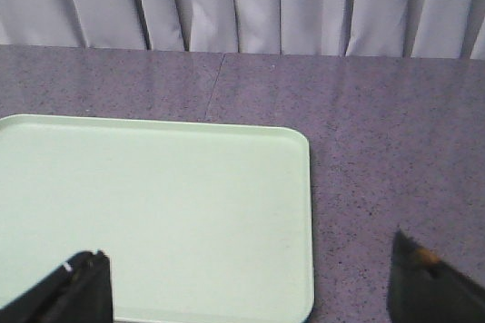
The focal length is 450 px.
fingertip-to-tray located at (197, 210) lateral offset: 4.3 centimetres left
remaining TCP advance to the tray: 28.0 centimetres
